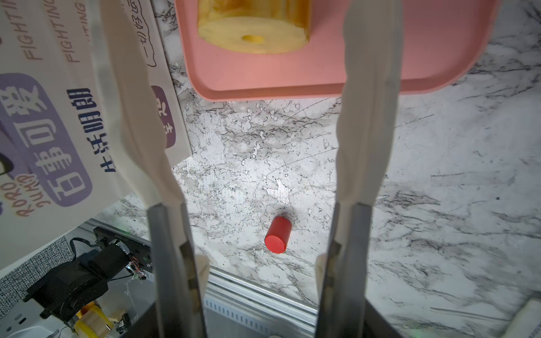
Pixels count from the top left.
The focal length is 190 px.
Can you estimate how wide the small red cylinder actually is? Report lengths in inches. Format: JSON
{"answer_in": 1.1}
